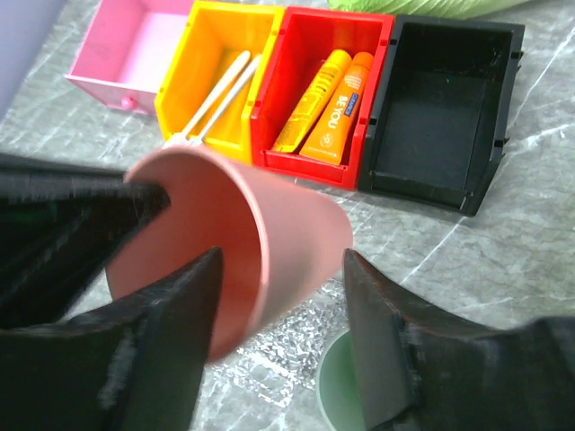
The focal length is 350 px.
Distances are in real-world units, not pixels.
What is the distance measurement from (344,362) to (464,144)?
272mm

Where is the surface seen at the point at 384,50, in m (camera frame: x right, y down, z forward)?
(0.091, -0.164, 0.354)

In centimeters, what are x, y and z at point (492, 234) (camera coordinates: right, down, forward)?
(20.7, 2.2, 36.5)

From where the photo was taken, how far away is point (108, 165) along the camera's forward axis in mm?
497

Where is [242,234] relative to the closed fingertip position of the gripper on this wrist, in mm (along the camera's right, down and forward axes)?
(-26, -6, 62)

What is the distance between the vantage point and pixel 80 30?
0.57m

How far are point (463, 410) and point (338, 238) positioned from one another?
151mm

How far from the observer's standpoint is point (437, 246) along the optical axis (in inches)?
14.73

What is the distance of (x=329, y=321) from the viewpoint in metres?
0.38

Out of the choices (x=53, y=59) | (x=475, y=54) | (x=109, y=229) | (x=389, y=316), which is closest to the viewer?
(x=389, y=316)

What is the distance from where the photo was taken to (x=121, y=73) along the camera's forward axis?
52.4 centimetres

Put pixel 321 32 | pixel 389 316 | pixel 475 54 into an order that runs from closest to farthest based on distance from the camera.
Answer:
pixel 389 316 < pixel 475 54 < pixel 321 32

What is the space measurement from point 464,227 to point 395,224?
0.07m

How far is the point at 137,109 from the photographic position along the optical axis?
0.50m

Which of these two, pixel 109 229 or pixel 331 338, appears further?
pixel 331 338

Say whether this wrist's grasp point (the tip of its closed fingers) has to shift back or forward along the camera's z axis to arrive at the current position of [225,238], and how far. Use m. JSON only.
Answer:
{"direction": "forward", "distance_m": 0.054}

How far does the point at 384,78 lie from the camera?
13.62 inches

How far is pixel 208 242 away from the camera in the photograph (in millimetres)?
196

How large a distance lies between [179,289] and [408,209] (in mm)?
334

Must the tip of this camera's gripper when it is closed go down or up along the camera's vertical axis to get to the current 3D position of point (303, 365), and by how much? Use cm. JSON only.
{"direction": "down", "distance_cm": 14.4}

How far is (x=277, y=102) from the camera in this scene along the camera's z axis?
1.326ft

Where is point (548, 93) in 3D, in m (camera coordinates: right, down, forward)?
(0.280, -0.132, 0.385)

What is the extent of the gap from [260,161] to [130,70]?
0.934ft

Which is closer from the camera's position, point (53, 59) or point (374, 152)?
point (374, 152)

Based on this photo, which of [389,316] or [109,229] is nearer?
[389,316]

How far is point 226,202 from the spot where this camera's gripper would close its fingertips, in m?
0.06

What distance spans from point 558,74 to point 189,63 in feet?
1.39
